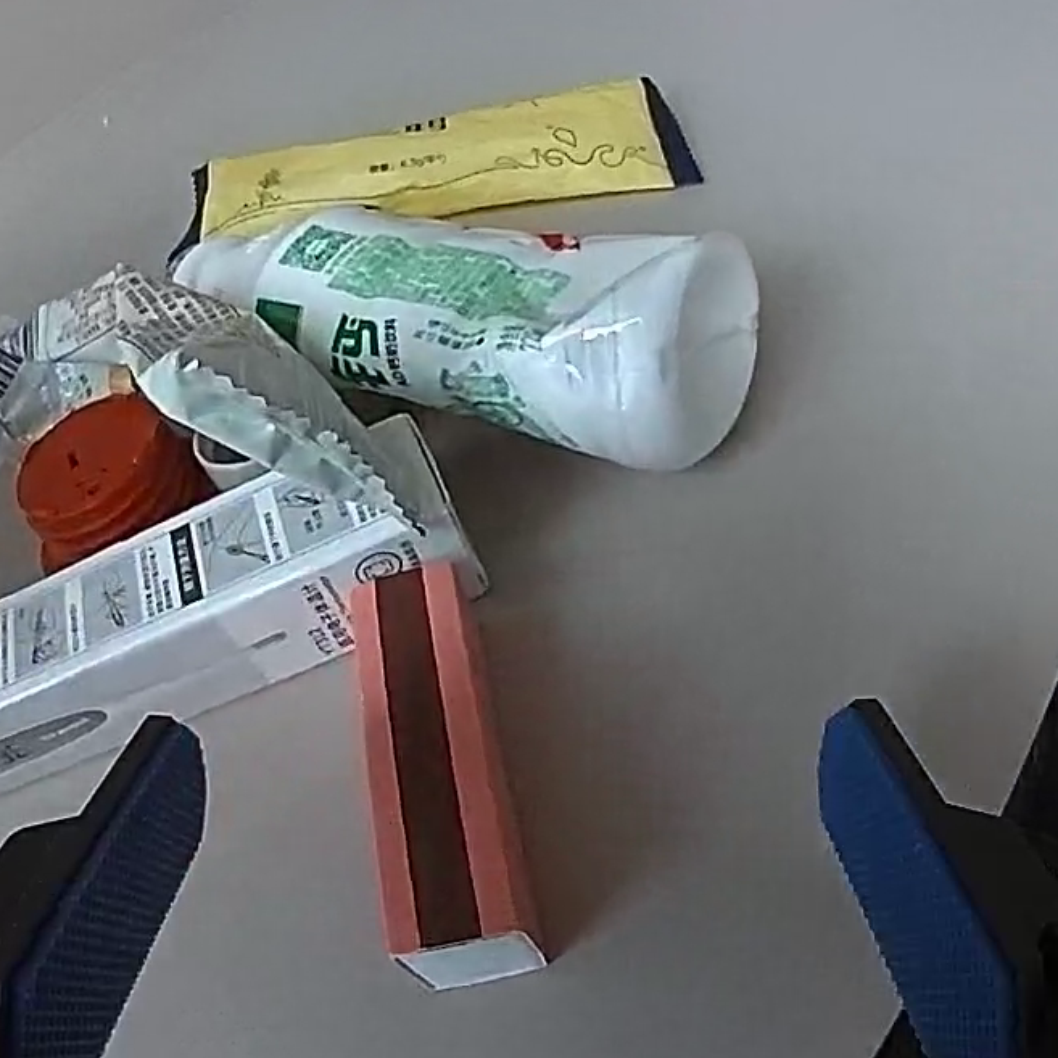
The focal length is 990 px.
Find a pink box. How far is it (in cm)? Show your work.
Pixel: (445, 773)
Edges: (366, 789), (503, 760)
Size in pixels = sqrt((503 - 366)^2 + (789 - 760)^2) = 140 px
Actual size ≈ 2.0 cm
Distance from the camera = focal length * actual size / size in pixels = 990 * 2.0 / 140 = 14.1 cm
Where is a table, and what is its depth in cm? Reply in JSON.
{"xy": [831, 161], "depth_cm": 24.9}
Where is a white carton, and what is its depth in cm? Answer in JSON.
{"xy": [90, 661], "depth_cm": 15.8}
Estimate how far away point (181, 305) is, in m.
0.163
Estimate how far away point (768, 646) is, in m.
0.159
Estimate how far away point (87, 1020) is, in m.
0.075
